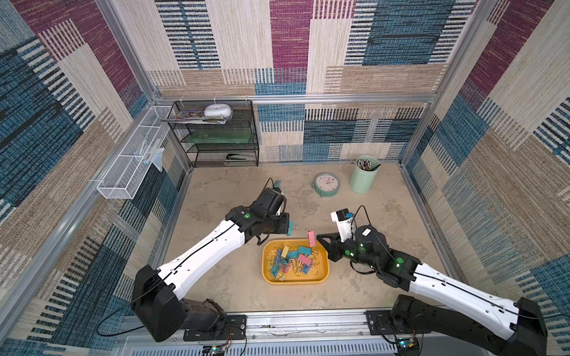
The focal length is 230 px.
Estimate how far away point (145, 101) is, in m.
0.92
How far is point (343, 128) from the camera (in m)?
1.11
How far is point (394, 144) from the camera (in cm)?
118.7
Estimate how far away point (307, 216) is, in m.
1.03
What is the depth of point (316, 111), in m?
1.04
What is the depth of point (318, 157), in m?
1.26
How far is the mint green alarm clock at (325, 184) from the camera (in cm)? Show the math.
True size ≈ 13.6 cm
Edges: (311, 184), (339, 184)
Size in pixels = 339 - 311 = 28 px
Distance from the camera = focal length * true size / size in pixels = 230 * 13.6 / 28 = 111.7 cm
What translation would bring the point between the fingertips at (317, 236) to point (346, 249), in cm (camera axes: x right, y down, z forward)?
7.1, 1.3, -10.0
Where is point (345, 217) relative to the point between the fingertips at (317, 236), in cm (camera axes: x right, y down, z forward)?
6.9, -7.7, -9.2
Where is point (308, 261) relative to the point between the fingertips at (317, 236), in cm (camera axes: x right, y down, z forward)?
-1.9, 12.4, 12.1
